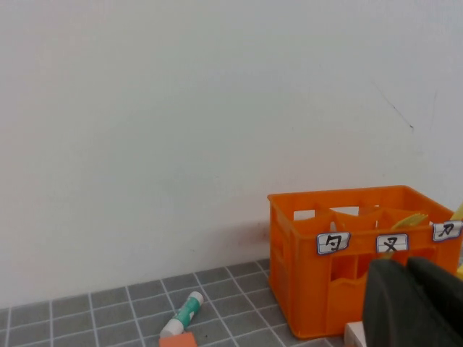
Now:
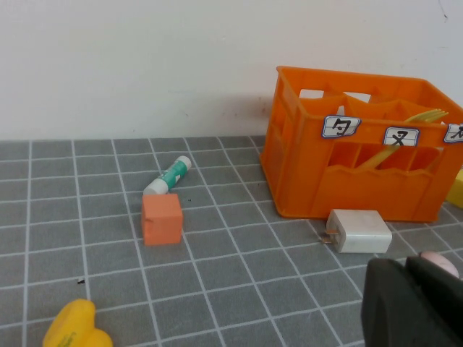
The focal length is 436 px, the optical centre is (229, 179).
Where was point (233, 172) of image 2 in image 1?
[245, 300]
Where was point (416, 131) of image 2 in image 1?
[405, 236]
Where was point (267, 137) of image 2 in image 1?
[271, 261]
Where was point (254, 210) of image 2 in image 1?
[270, 336]
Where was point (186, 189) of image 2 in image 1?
[201, 325]
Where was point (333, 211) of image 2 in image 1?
[347, 325]
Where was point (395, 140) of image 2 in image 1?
[387, 247]
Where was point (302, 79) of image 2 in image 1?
[293, 202]
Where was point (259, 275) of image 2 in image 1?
out of view
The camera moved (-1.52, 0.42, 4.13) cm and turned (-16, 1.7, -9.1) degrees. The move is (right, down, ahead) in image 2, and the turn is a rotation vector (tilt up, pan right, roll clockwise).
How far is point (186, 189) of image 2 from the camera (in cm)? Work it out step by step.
Match in image 1: (201, 325)
Lens distortion: small
Without the rotation = (201, 325) rotated by (16, -1.7, 9.1) degrees = (177, 192)
Parallax in x = 177 - 186 = -9 px, too small to triangulate
Depth by eye: about 53.8 cm
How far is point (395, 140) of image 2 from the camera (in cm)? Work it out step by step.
Match in image 1: (387, 247)
Lens distortion: small
Without the rotation = (387, 247) rotated by (16, -1.7, 9.1) degrees = (368, 148)
Parallax in x = 368 - 395 = -27 px
Pixels from centre = 368 - 229 = 139 px
Depth = (focal length * move right - pixels from centre * move ahead) / parallax = (436 * (-1.52) - 139 * 4.13) / (-27) = (-662.72 - 574.07) / (-27) = -1236.79 / (-27) = 45.8 cm
